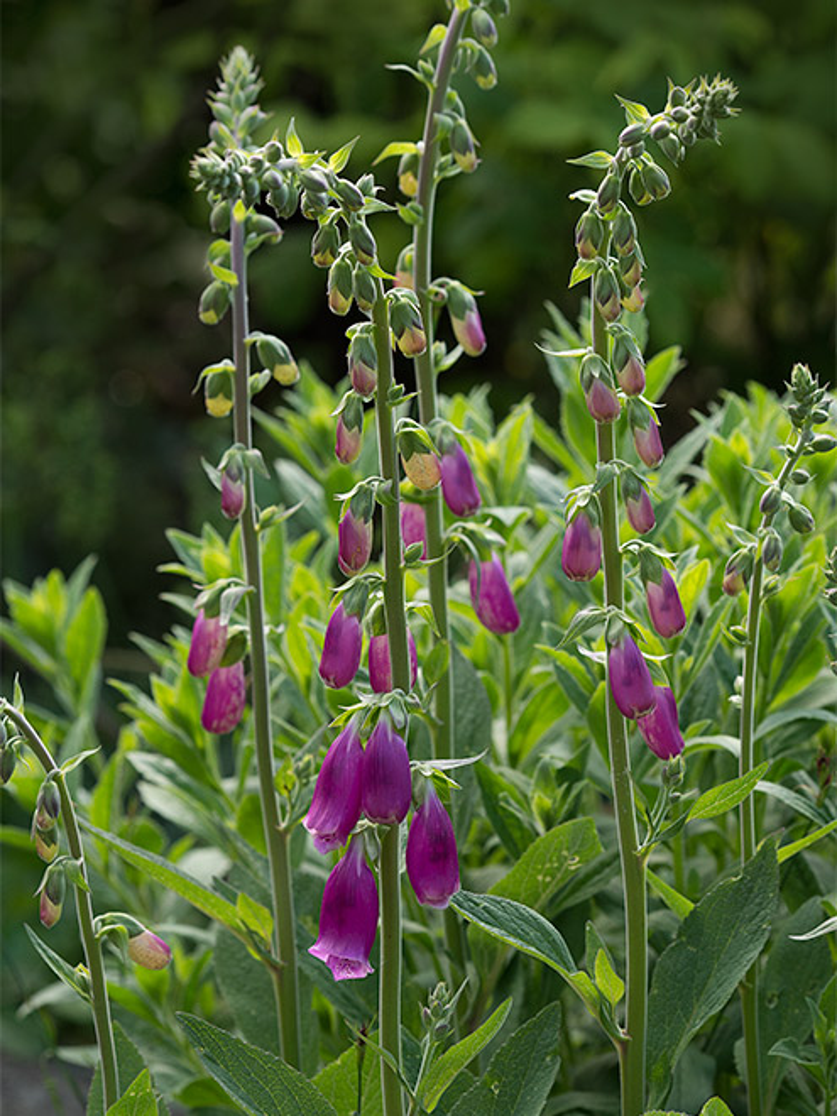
Of the two, the unopened flower bud @ column 433, row 853 and the hairy stem @ column 264, row 697, the one nearest the camera is the unopened flower bud.
The real-world length of the drooping flower bell @ column 349, row 917 comes to approximately 2 in.
